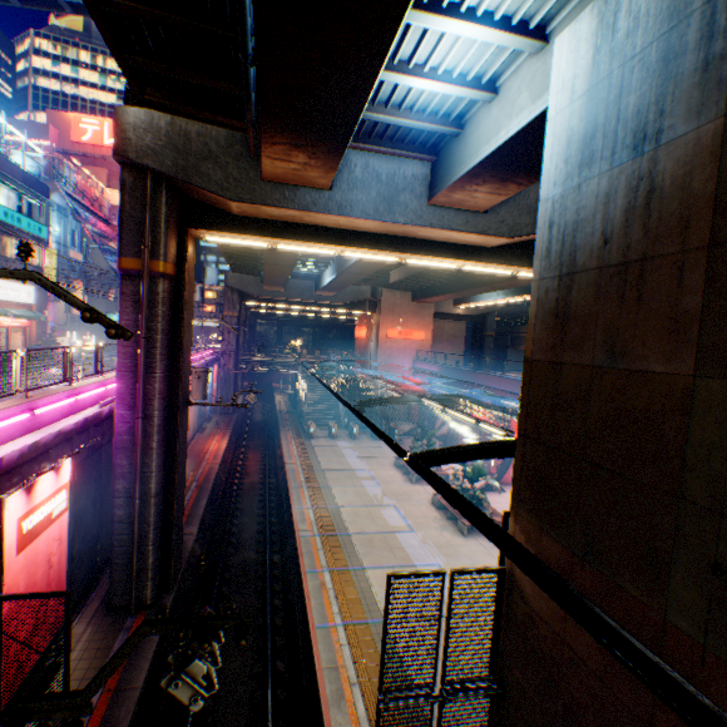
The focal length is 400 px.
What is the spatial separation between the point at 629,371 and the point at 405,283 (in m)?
37.5

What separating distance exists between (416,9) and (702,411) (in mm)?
7916

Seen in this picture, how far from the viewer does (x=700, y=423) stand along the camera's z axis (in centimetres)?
482

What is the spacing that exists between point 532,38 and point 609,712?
11.3 meters

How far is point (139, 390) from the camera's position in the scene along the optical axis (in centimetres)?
1200

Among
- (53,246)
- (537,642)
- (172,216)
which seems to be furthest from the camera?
(53,246)

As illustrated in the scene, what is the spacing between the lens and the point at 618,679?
5.65 meters

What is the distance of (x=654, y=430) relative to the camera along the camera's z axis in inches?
210

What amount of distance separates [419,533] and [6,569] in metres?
15.9

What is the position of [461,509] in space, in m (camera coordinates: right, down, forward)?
(1.61, 2.40, 6.65)

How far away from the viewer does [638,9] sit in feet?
19.5

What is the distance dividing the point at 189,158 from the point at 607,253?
36.8 ft

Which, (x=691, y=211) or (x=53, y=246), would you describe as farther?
(x=53, y=246)

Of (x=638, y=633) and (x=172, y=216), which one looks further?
(x=172, y=216)

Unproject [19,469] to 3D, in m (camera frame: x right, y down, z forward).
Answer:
(-7.87, 2.42, 8.89)

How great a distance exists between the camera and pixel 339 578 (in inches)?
604

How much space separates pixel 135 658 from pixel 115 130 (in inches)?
585

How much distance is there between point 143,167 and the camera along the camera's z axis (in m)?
11.5

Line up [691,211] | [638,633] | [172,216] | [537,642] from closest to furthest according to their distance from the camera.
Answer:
[691,211] → [638,633] → [537,642] → [172,216]

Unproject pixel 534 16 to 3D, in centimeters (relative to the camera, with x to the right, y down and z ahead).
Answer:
(321, -653, 768)

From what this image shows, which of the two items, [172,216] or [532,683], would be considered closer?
[532,683]

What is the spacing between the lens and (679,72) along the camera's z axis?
5.29 metres

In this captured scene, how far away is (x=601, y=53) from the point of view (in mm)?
6571
